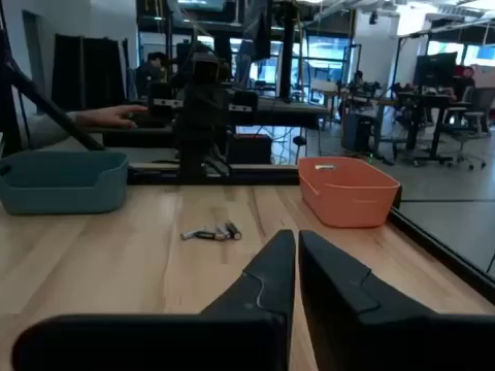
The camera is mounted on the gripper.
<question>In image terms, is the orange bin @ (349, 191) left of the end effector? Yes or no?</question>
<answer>no</answer>
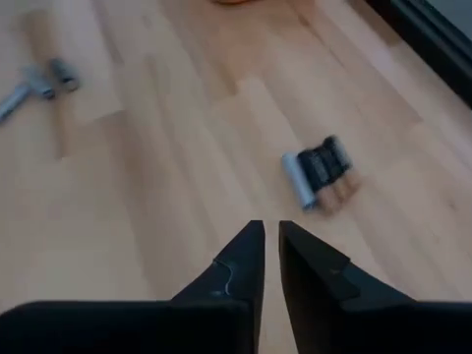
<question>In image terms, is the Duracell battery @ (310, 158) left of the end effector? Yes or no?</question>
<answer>no</answer>
